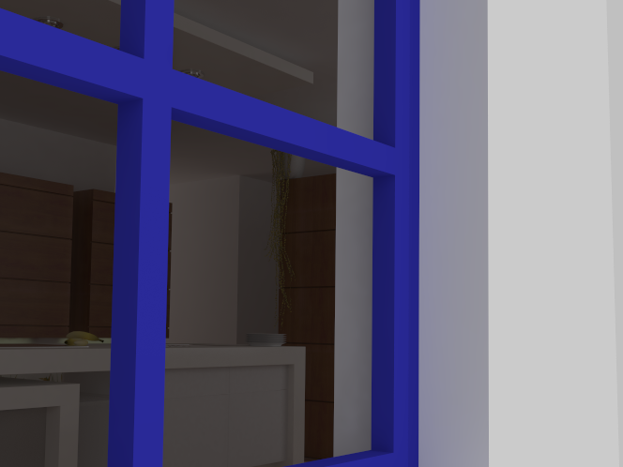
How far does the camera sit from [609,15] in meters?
1.35

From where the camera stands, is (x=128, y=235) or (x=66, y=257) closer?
(x=128, y=235)

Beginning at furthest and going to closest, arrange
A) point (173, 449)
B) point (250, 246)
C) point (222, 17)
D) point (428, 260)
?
1. point (250, 246)
2. point (222, 17)
3. point (173, 449)
4. point (428, 260)

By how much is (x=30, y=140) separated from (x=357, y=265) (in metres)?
6.07

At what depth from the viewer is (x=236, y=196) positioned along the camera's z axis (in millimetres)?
8698

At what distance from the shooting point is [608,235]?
1290 mm

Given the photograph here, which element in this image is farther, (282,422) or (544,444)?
(282,422)

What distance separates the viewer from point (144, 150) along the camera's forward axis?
0.63 m

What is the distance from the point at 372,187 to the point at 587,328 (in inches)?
17.1

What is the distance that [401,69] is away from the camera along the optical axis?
3.17ft

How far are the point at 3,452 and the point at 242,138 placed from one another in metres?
2.98

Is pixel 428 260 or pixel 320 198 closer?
pixel 428 260

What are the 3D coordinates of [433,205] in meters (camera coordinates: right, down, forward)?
(0.14, -0.03, 0.98)

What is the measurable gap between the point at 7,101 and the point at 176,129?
1.39 m

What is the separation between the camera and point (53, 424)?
136 inches

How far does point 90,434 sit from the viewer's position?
145 inches

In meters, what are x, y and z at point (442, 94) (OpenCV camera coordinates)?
(0.15, -0.16, 0.98)

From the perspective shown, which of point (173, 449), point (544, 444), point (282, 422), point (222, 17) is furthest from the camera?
point (282, 422)

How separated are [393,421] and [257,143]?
35 centimetres

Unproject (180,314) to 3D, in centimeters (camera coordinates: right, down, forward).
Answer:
(-143, 89, 901)

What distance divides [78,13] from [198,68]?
959 mm

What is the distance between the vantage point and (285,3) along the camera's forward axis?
415 cm

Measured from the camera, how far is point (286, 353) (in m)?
4.70
